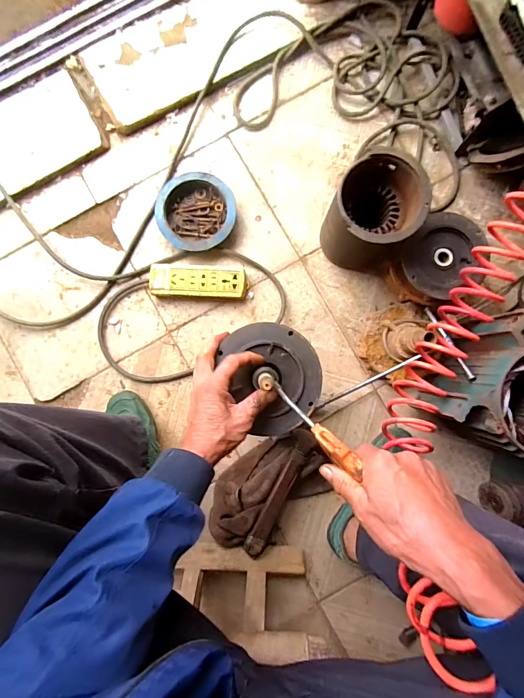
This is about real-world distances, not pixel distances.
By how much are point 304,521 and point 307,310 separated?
0.426 metres

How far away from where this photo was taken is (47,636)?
26.4 cm

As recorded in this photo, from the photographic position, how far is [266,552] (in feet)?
2.258

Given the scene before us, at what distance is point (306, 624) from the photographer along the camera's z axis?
0.696 metres

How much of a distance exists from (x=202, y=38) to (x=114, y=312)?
0.612 metres

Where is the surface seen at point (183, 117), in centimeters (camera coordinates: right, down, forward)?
(-16.6, -49.0, 75.6)

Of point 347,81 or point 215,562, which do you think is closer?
point 215,562

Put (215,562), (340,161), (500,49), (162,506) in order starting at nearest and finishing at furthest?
(162,506)
(500,49)
(215,562)
(340,161)

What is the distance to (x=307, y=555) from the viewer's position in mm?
715

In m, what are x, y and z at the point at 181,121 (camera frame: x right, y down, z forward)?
(-0.170, -0.482, 0.755)

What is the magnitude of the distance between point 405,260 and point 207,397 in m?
0.435

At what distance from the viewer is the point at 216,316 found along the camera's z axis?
2.403ft

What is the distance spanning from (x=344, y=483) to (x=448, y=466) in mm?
496

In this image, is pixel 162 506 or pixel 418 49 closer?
pixel 162 506

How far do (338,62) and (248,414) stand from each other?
2.544 ft

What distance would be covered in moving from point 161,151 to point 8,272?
0.408 meters

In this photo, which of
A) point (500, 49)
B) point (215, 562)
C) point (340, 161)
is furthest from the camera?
point (340, 161)

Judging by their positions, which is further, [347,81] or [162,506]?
[347,81]

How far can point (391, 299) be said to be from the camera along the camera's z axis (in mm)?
737

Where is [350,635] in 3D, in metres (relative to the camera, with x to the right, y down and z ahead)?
(0.177, 0.573, 0.714)

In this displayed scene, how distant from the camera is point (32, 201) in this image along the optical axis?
0.751m

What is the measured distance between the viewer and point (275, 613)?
27.06 inches

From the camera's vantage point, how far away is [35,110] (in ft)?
2.440
